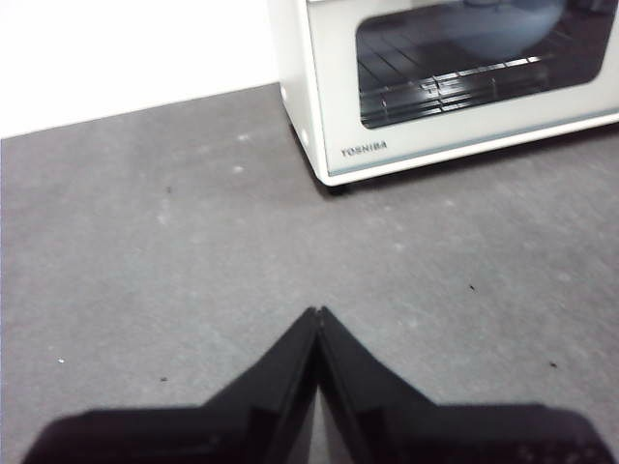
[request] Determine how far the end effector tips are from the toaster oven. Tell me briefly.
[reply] Looks like 28.0 cm.
